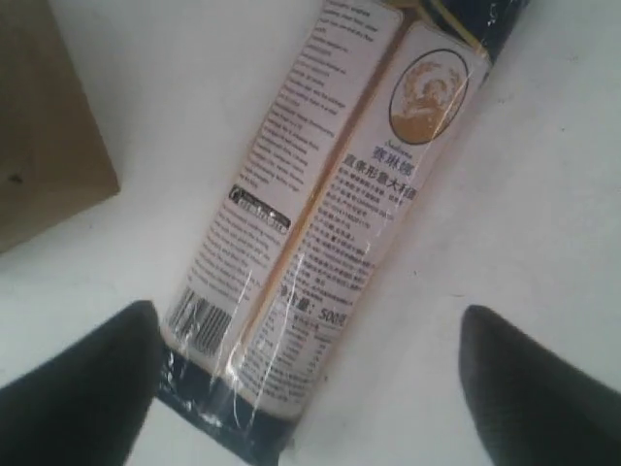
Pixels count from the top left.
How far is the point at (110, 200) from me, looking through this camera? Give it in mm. Roughly 291 mm.
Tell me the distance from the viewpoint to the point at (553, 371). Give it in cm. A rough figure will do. Roughly 9 cm.
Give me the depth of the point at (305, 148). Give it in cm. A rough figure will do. Roughly 24 cm.
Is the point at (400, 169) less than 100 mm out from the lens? No.
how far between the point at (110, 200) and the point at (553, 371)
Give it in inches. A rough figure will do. Roughly 10 in.
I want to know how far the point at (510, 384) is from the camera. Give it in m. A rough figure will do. Roughly 0.09 m.
